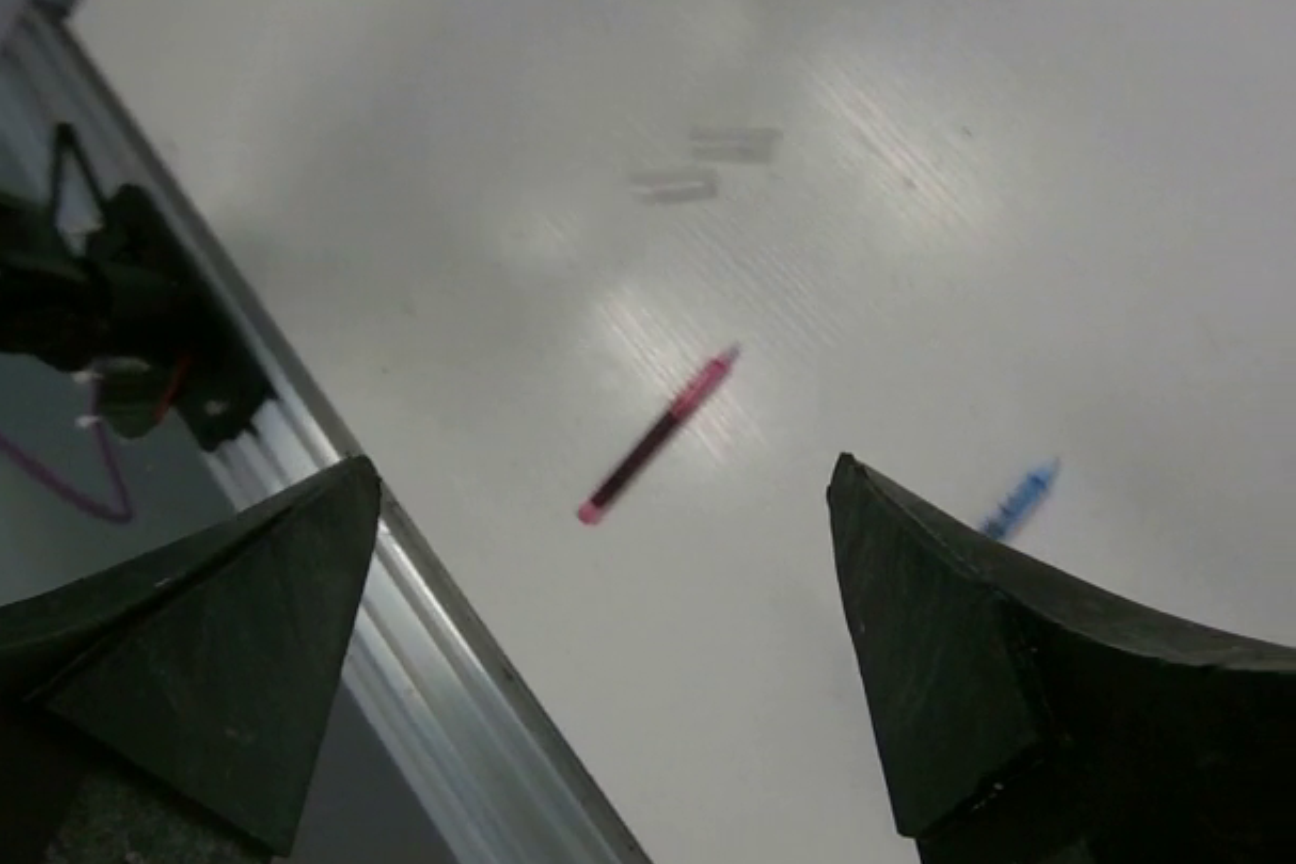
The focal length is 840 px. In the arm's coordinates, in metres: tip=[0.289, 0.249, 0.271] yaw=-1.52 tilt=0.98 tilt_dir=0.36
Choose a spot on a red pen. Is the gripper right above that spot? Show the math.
Red pen: pixel (714, 372)
Spot straight below the gripper: (857, 436)
Error right in the picture ≈ -0.068 m
Error up in the picture ≈ 0.030 m
Picture right, in the arm's axes = (cos(yaw), sin(yaw)) = (cos(-1.52), sin(-1.52)) = (0.051, -0.999)
Picture up, in the arm's axes = (-sin(yaw), cos(yaw)) = (0.999, 0.051)
Move = error right · picture right + error up · picture up = -0.068 · (0.051, -0.999) + 0.030 · (0.999, 0.051) = (0.027, 0.069) m
Goal = tip + move = (0.289, 0.249) + (0.027, 0.069) = (0.316, 0.318) m
Distance to move = √(0.027² + 0.069²) = 0.074 m
Lined up (within 0.02 m)? 0.074 ≥ 0.02, so no
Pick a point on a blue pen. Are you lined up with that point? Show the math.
Blue pen: pixel (1032, 489)
Spot straight below the gripper: (857, 436)
Error right in the picture ≈ 0.073 m
Error up in the picture ≈ -0.021 m
Picture right, in the arm's axes = (cos(yaw), sin(yaw)) = (cos(-1.52), sin(-1.52)) = (0.051, -0.999)
Picture up, in the arm's axes = (-sin(yaw), cos(yaw)) = (0.999, 0.051)
Move = error right · picture right + error up · picture up = 0.073 · (0.051, -0.999) + (-0.021) · (0.999, 0.051) = (-0.017, -0.074) m
Goal = tip + move = (0.289, 0.249) + (-0.017, -0.074) = (0.272, 0.175) m
Distance to move = √((-0.017)² + (-0.074)²) = 0.076 m
Lined up (within 0.02 m)? 0.076 ≥ 0.02, so no
